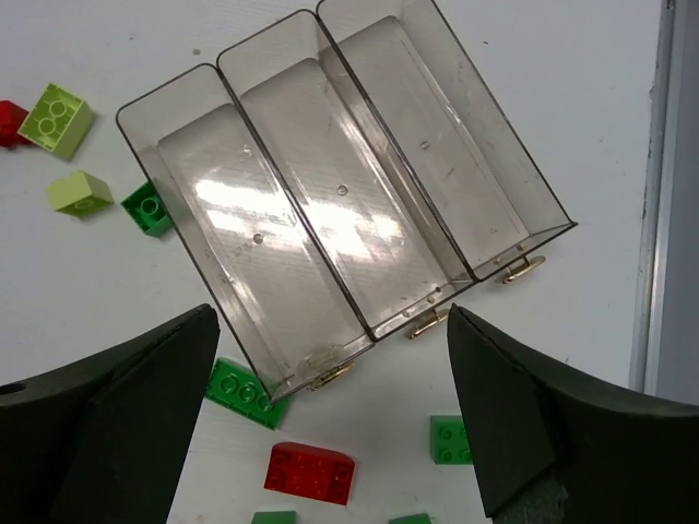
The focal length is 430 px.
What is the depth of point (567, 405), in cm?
7.0
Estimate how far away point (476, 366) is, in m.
0.116
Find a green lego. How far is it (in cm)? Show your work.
Pixel: (57, 124)
Endpoints: (43, 147), (73, 95)
Apparent size = sqrt((73 - 43)^2 + (147 - 95)^2) = 60 px
Actual size: about 4.7 cm
Distance from the camera = focal length * actual size / apparent size = 430 * 4.7 / 60 = 33.7 cm
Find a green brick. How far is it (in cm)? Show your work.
Pixel: (450, 447)
Endpoints: (451, 416), (451, 463)
Apparent size = 463 - 416 = 47 px
Actual size: about 3.3 cm
Distance from the camera = focal length * actual size / apparent size = 430 * 3.3 / 47 = 30.2 cm
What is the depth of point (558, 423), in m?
0.072
